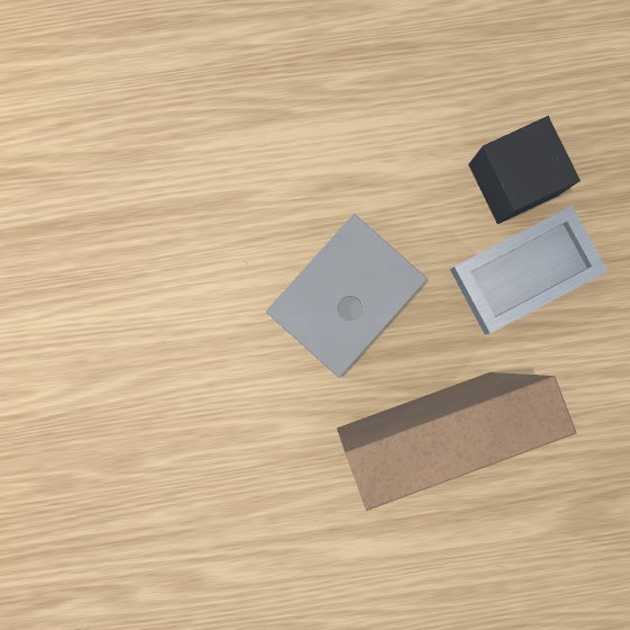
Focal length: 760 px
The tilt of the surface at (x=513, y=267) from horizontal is 0°.
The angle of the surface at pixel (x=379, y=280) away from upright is 90°.
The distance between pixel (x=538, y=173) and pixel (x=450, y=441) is 7.2 in.
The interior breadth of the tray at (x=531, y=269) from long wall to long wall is 1.2 in.
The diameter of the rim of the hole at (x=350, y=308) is 0.6 in.
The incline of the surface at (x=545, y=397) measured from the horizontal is 0°.
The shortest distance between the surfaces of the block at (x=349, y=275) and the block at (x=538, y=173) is 2.4 in.
